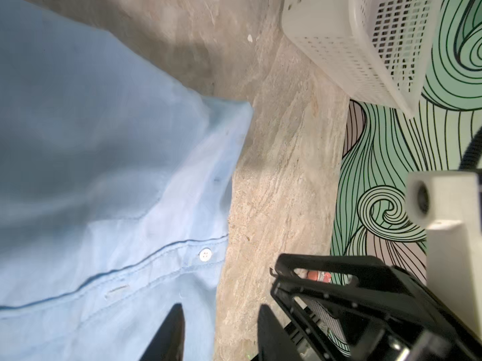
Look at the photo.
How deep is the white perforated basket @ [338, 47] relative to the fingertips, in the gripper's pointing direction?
23.6 centimeters
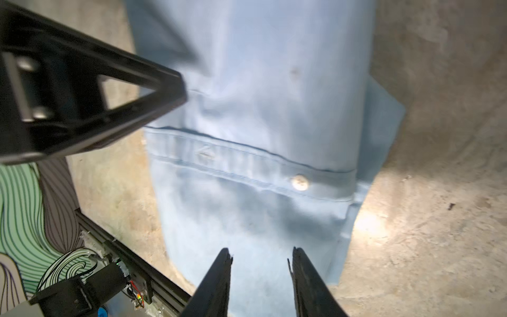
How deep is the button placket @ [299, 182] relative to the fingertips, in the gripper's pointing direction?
4.7 centimeters
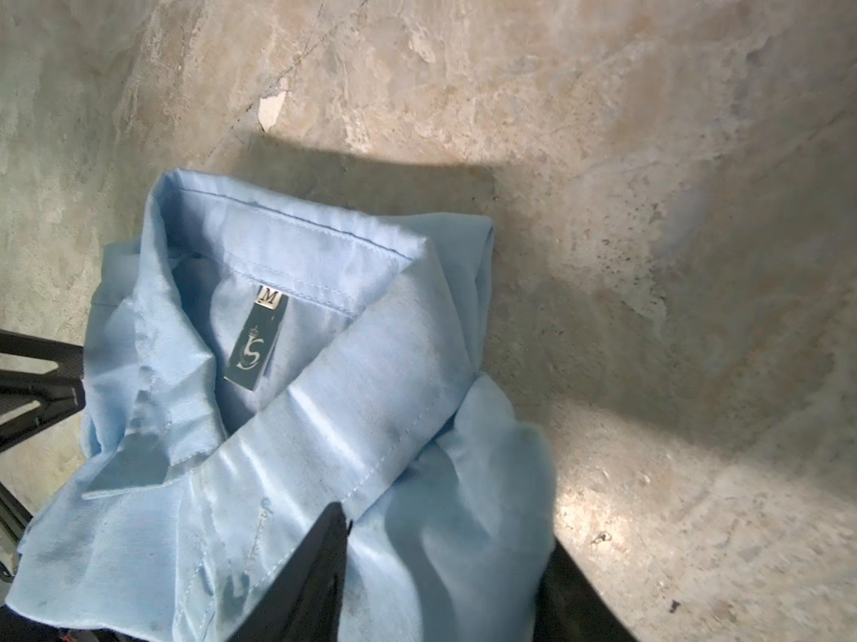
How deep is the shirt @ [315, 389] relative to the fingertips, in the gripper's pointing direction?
3.0 centimeters
